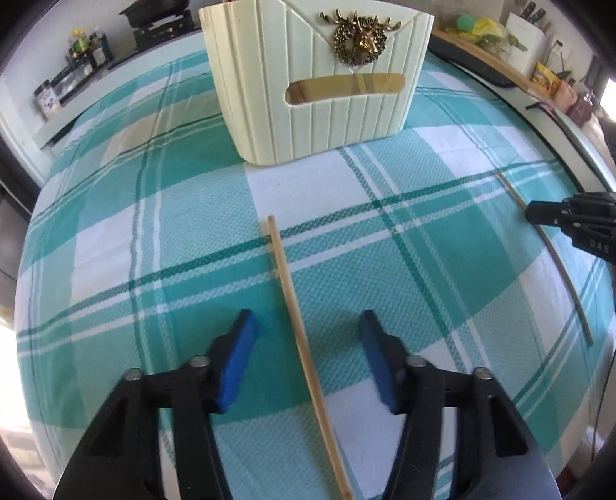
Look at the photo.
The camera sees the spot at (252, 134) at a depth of 14.3 centimetres.
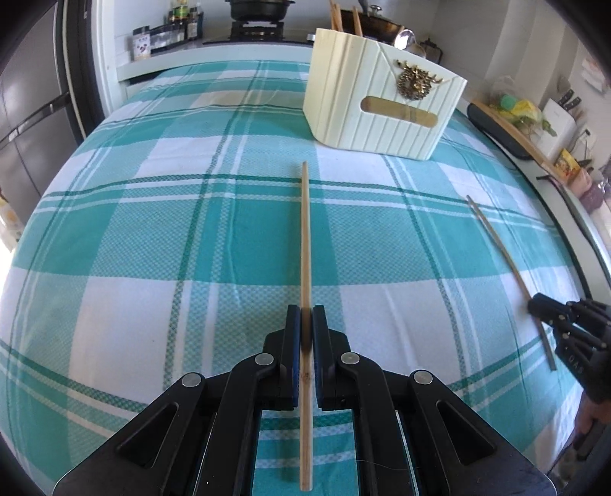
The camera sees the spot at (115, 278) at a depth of 12.0 centimetres.
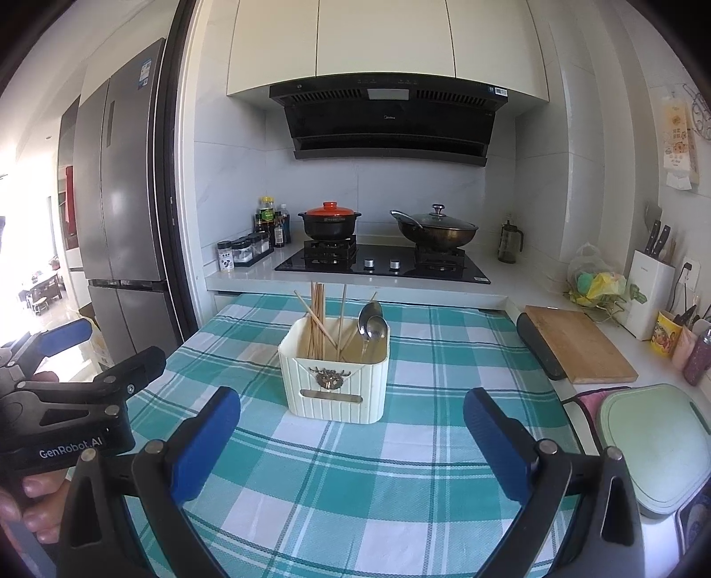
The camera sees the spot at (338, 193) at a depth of 125.9 centimetres.
